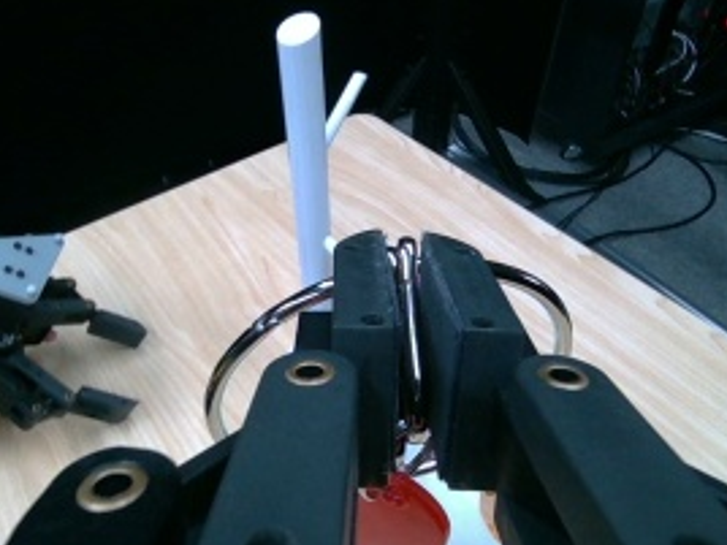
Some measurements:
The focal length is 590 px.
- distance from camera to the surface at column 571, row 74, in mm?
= 1550
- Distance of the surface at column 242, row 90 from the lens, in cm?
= 118.5
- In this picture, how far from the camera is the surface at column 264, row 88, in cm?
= 122.3
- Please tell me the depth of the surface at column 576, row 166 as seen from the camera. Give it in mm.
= 1718
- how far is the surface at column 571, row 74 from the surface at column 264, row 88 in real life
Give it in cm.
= 83.3
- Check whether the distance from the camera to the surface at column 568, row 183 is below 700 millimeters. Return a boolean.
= false
